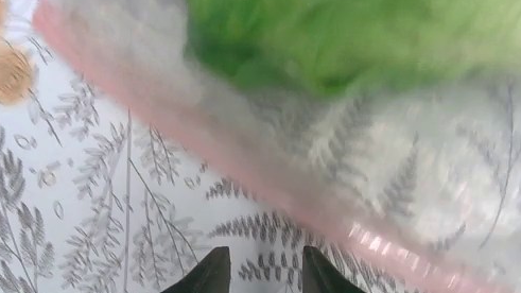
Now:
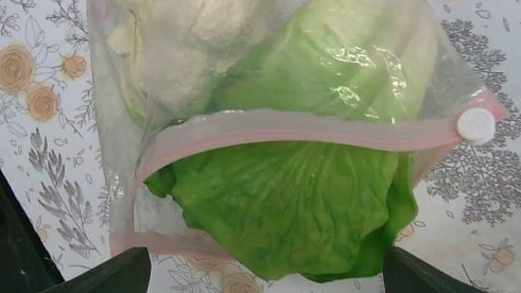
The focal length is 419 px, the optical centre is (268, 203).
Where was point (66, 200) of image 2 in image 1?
[17, 232]
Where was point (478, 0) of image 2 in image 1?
out of view
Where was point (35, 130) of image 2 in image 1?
out of view
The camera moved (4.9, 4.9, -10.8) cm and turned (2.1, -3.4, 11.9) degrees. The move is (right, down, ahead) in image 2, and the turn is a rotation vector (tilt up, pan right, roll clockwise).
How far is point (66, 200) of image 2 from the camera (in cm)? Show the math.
Same point in image 1: (17, 232)
Lens distortion: small
With the camera's turn undone = (17, 232) rotated by (-2.1, 3.4, -11.9) degrees = (61, 294)
Parallax in y = 294 - 200 = 94 px
Pixels from centre = 294 - 203 = 91 px
Depth = (focal length × move down - pixels from centre × move ahead) / parallax = (419 × 4.9 - 91 × (-10.8)) / 94 = (2053.1 - (-982.8)) / 94 = 3035.9 / 94 = 32.3 cm
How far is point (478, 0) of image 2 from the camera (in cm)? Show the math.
Same point in image 1: out of view, so can't triangulate
Depth ≈ 26.1 cm
